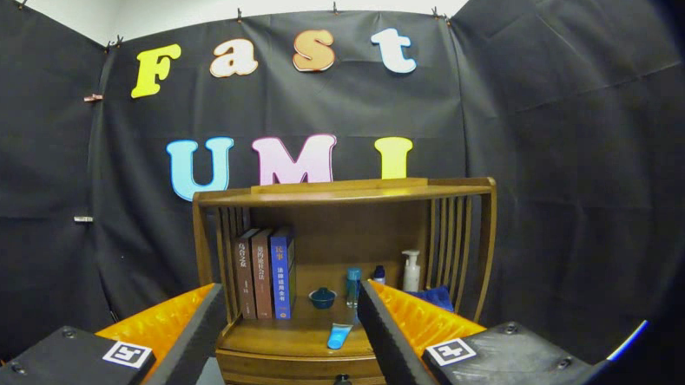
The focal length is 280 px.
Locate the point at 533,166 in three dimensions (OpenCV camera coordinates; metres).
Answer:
(0.749, -0.094, 0.918)

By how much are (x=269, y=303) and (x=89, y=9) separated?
250.4 cm

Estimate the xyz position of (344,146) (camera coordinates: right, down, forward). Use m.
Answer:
(0.011, -0.229, 1.222)

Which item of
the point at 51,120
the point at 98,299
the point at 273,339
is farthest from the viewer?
the point at 98,299

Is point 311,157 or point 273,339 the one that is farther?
point 311,157

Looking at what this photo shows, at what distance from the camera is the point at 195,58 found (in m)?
1.13

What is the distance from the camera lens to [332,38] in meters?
1.24

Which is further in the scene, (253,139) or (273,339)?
(253,139)

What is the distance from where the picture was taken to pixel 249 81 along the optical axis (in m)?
1.17

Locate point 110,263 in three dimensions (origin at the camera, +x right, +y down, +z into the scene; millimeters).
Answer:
(-1068, 426, 982)

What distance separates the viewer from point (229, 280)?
0.62 m

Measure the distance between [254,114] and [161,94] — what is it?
499mm

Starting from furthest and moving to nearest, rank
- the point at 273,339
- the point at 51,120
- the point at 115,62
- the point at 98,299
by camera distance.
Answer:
the point at 115,62
the point at 98,299
the point at 51,120
the point at 273,339

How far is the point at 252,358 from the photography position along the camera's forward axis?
47.2cm

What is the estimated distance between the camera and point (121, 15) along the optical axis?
1.25 metres

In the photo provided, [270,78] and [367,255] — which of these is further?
[270,78]

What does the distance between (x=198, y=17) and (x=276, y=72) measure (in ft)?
2.58

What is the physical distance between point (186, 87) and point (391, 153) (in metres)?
1.03

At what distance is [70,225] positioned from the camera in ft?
2.61

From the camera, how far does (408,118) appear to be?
1.25m

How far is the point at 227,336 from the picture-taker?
54.5cm

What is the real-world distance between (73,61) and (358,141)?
1512 millimetres

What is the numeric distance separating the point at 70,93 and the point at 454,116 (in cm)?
187.4
